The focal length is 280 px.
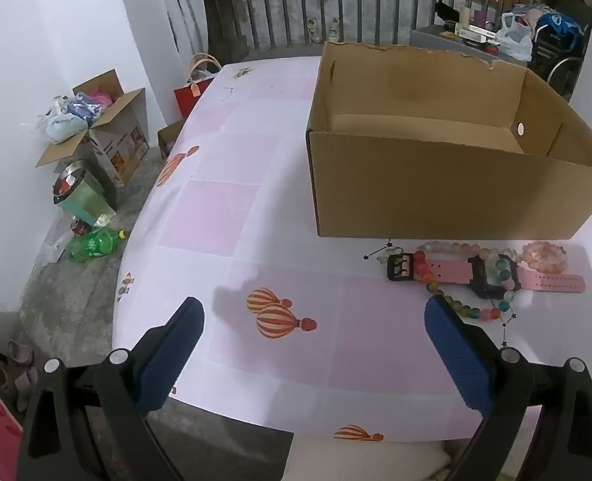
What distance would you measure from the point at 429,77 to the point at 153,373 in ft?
1.32

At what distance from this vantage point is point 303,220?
0.27 m

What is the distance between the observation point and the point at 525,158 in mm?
133

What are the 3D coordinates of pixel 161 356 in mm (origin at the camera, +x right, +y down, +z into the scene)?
(-42, 36, 72)

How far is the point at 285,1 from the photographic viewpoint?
5.226 ft

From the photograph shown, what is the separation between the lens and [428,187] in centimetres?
17.9

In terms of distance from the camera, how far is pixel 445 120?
334 mm

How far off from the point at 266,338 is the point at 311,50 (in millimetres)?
2240

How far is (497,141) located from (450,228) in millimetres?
222

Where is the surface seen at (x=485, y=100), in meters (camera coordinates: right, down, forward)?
(0.271, -0.199, 0.287)

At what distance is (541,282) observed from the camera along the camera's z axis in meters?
0.19

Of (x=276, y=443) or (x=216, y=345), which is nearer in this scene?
(x=216, y=345)

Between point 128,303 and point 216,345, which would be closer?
point 216,345

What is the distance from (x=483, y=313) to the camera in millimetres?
190

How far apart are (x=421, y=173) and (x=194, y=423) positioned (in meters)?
0.77

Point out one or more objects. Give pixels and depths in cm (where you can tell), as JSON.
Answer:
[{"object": "multicoloured bead bracelet", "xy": [470, 308]}, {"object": "open cardboard box", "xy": [448, 189], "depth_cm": 17.7}, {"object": "can", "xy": [89, 189], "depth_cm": 86.8}, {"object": "black case", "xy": [488, 277], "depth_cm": 19.2}, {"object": "pink bead bracelet", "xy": [544, 256]}]

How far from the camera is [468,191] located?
174mm

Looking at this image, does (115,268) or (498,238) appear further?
(115,268)
